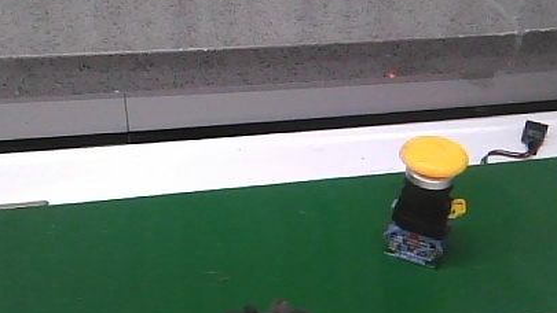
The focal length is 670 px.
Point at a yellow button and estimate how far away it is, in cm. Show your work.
Position in the image: (433, 157)
Endpoints: (400, 154), (467, 160)
Span in pixels = √((467 - 400)² + (160 - 154)²) = 67 px
Actual span ≈ 3.7 cm
Distance from the camera = focal length · actual span / span in pixels = 670 · 3.7 / 67 = 37.0 cm
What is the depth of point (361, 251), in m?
0.42
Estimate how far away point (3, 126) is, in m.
0.61
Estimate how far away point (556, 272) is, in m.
0.41
